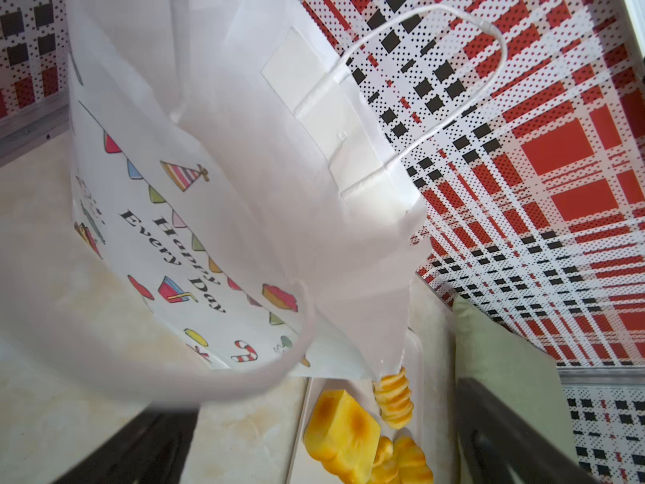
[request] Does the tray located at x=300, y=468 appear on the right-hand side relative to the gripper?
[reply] No.
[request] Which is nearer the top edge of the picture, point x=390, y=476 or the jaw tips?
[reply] The jaw tips.
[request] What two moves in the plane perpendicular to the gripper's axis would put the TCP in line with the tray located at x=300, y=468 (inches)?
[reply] Left: 1.2 inches and down: 12.6 inches.
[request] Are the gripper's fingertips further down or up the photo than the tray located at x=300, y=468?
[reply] Up.
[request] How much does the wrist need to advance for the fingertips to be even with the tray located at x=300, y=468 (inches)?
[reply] About 5.0 inches.
